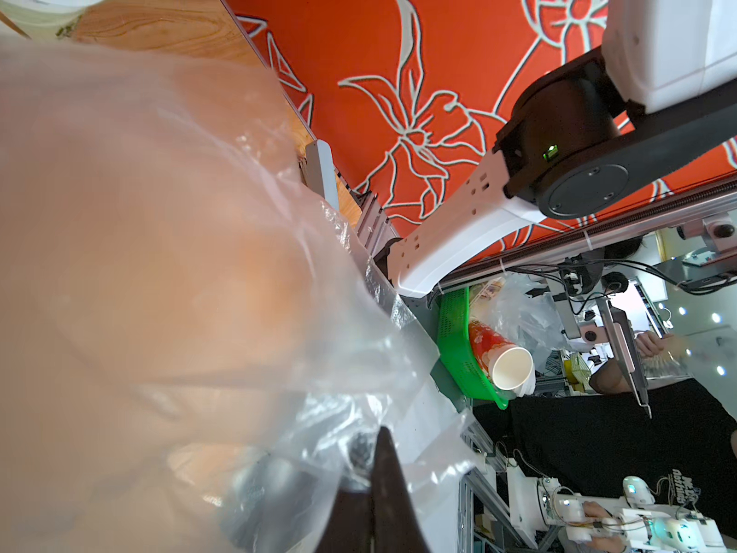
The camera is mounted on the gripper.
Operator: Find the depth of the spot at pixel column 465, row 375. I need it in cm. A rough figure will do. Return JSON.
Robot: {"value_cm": 74}
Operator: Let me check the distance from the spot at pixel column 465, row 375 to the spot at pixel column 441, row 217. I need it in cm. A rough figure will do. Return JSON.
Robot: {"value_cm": 50}
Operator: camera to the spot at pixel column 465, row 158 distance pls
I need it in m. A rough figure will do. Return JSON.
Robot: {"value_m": 0.63}
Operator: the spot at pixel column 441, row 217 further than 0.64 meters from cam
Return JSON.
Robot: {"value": false}
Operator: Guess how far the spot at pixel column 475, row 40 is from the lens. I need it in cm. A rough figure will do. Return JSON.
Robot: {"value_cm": 50}
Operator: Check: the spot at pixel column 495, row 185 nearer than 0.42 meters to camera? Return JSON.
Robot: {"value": true}
